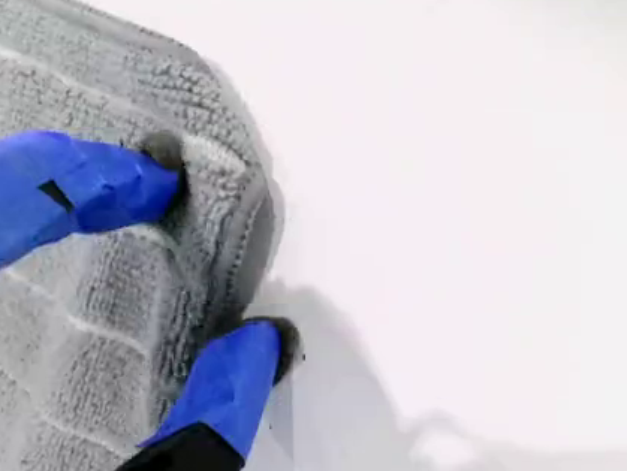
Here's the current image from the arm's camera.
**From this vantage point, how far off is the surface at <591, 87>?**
118 millimetres.

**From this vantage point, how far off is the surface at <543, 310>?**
121 millimetres.

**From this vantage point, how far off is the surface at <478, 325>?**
126 millimetres.

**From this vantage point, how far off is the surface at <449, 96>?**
128 millimetres.

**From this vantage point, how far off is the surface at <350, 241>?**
137 millimetres.

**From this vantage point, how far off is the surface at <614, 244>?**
116 millimetres.

